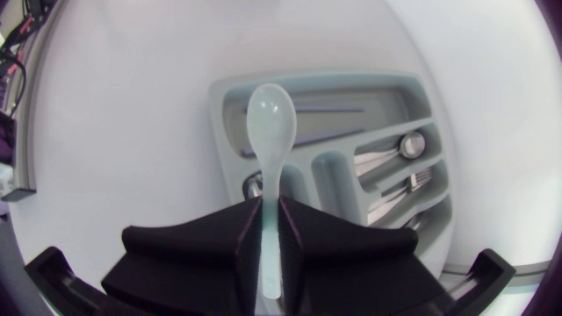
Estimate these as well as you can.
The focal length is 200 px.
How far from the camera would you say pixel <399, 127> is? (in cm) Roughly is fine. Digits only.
23
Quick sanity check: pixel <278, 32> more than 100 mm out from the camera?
Yes.
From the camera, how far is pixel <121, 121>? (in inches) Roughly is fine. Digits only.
7
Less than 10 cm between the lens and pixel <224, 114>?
No.
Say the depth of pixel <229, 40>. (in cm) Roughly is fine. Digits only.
23
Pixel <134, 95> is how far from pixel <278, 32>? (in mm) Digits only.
213
